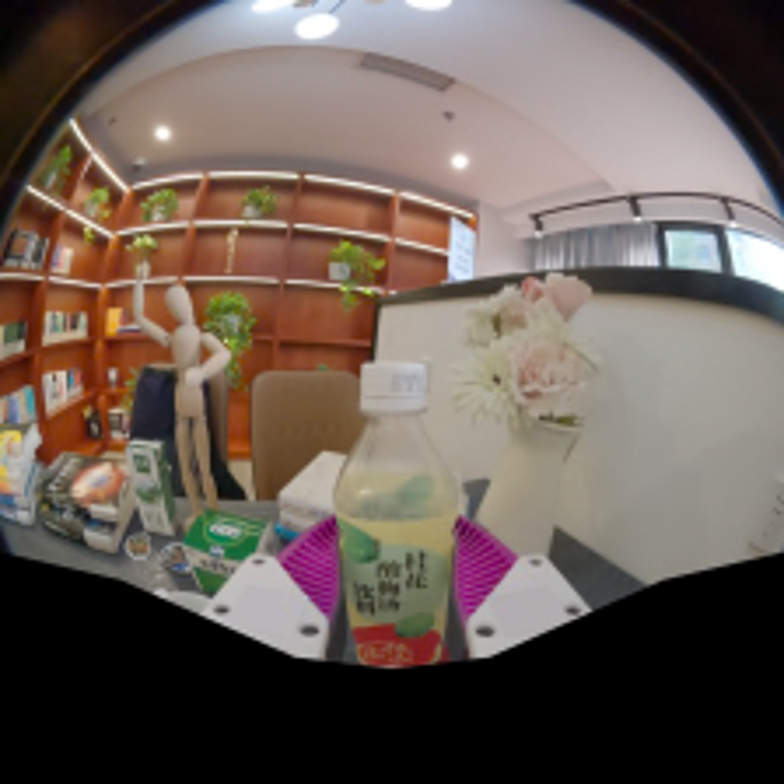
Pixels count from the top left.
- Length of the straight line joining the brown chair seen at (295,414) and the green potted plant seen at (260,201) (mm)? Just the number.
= 1814
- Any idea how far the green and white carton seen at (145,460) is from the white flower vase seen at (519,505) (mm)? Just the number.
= 465
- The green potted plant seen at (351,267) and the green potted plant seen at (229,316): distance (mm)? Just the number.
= 939
